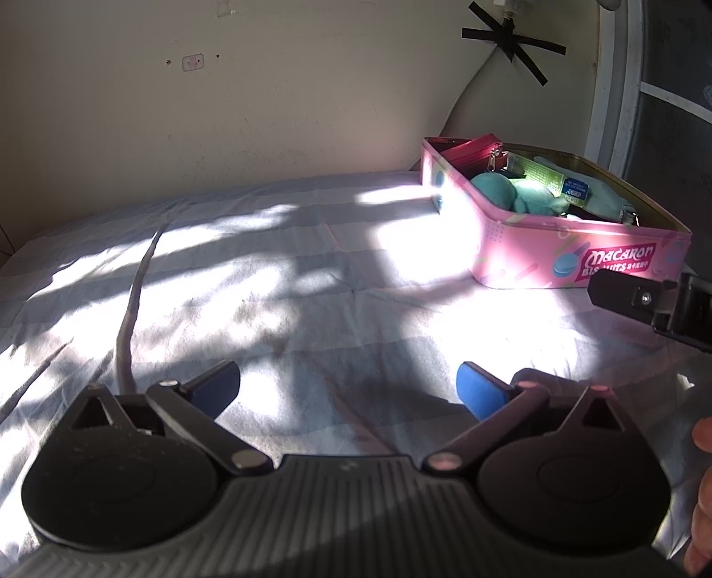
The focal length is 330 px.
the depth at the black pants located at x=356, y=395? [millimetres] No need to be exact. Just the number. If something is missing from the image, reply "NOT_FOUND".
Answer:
NOT_FOUND
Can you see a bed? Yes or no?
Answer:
Yes.
